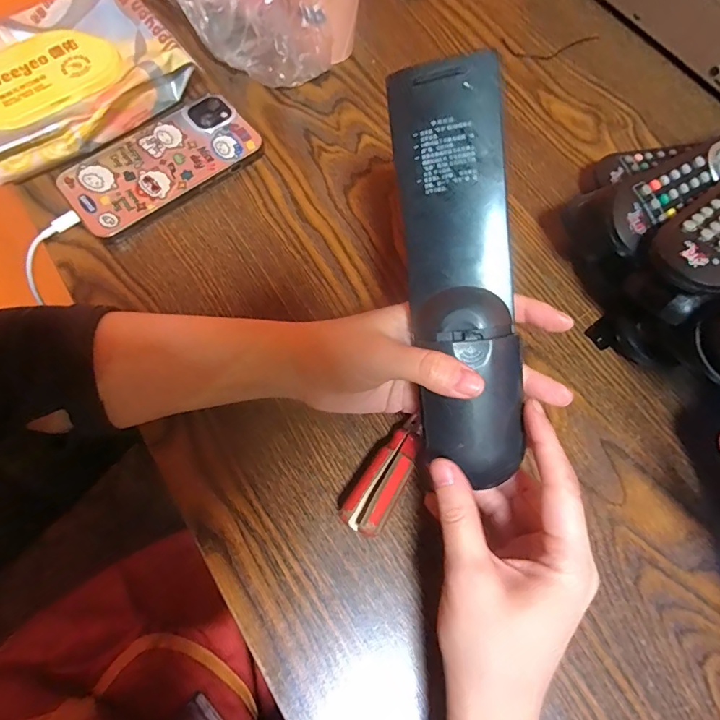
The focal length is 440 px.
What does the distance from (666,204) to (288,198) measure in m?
0.257

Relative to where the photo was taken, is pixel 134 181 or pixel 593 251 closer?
pixel 593 251

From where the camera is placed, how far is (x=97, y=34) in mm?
362

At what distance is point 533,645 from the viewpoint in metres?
0.181

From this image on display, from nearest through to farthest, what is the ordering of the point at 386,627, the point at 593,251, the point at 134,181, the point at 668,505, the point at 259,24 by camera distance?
1. the point at 386,627
2. the point at 668,505
3. the point at 593,251
4. the point at 134,181
5. the point at 259,24

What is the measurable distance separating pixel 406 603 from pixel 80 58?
45.5 cm

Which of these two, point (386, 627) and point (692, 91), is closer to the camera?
point (386, 627)

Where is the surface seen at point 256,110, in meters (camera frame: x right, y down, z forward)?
(-0.088, -0.213, 0.380)

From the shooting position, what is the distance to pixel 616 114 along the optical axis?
0.386 meters

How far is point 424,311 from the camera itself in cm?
22.3

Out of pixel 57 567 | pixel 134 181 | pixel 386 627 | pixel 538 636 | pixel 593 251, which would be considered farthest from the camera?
pixel 57 567

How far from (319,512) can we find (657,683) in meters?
0.205

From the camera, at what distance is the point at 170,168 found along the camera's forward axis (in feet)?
1.131

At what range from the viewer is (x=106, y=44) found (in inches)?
13.92

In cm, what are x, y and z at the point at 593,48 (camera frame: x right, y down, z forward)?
(21.8, -29.2, 41.5)

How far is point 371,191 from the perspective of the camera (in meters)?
0.351

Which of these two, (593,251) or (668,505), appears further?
(593,251)

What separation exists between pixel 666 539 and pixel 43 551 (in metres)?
0.571

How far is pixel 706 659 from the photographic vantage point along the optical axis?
24.7 centimetres

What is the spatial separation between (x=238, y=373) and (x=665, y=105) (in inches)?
17.10

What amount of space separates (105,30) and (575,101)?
39.9 cm

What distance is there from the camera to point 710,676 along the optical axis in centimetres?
24.3

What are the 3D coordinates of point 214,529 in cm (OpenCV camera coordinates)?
(-8.6, 10.0, 26.2)
